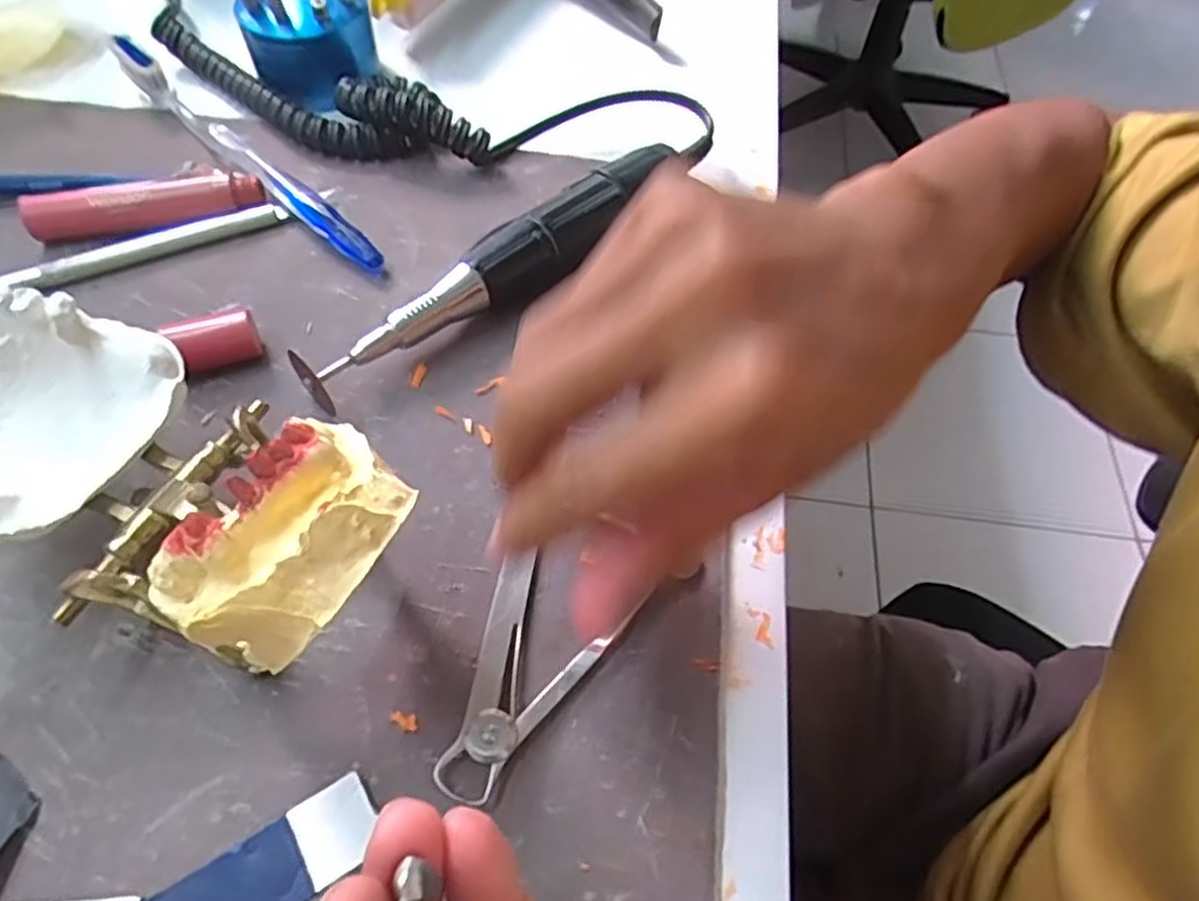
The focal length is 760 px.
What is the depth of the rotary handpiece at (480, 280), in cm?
28.5
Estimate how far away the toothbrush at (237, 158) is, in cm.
32.2
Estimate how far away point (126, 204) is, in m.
0.295
